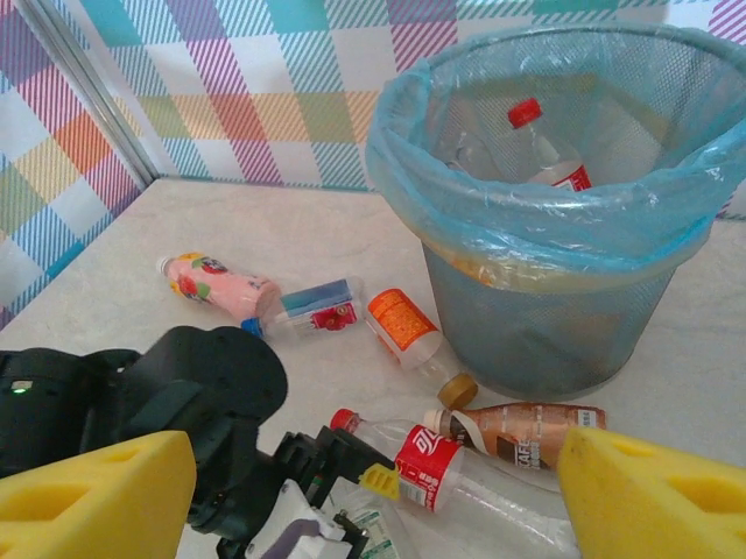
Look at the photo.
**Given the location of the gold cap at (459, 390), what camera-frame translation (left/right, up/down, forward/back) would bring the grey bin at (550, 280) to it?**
left 1.1 inches, down 4.3 inches and forward 6.2 inches

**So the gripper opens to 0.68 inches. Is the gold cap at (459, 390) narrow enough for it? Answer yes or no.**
no

